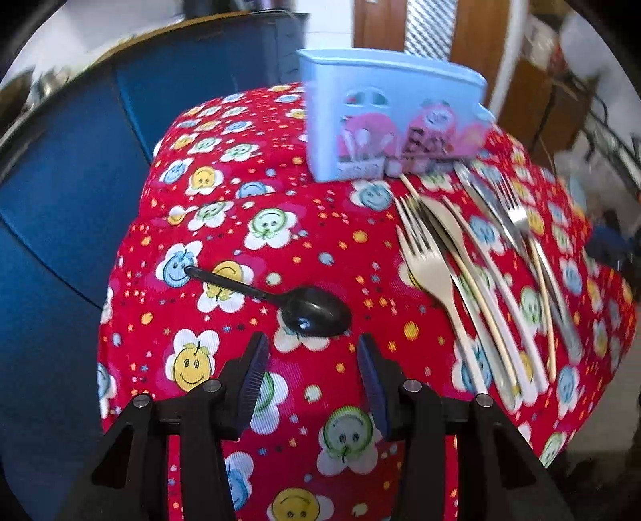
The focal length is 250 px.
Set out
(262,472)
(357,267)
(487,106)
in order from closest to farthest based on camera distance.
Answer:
(262,472) → (357,267) → (487,106)

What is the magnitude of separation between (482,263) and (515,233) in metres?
0.06

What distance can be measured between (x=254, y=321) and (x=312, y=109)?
0.517 feet

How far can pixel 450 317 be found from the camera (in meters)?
0.13

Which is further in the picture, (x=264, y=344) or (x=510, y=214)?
(x=510, y=214)

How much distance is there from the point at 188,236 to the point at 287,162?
0.12 metres

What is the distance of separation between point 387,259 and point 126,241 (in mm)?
219

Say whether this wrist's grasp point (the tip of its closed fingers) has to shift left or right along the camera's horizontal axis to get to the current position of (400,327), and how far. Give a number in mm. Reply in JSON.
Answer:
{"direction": "right", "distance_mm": 50}

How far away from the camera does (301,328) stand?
0.437 feet

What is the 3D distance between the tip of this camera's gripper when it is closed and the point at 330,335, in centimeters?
0.9

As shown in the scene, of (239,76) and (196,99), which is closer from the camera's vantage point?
(196,99)

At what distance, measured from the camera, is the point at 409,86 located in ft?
0.43

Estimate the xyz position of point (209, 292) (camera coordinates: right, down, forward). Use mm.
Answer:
(-68, 12, 150)

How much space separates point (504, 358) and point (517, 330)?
0.03 meters

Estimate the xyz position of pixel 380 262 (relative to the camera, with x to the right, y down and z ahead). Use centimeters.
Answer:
(4.3, -0.8, 15.9)

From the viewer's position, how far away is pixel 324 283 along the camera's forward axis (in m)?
0.15

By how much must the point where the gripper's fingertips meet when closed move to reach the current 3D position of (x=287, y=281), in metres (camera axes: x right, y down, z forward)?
(-0.017, -0.031, 0.023)

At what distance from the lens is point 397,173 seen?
0.20 m

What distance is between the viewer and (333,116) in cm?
15.1

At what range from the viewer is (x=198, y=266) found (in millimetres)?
161

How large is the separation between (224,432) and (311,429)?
62 millimetres

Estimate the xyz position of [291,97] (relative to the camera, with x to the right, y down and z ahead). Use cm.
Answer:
(-3.8, -28.2, 31.9)

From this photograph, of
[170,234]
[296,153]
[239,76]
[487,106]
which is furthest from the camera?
[487,106]

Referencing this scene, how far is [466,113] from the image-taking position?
6.03 inches

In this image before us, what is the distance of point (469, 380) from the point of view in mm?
116

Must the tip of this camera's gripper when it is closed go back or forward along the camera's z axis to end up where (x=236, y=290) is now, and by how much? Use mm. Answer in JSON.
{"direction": "forward", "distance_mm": 20}

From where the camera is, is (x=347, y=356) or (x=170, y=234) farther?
(x=170, y=234)
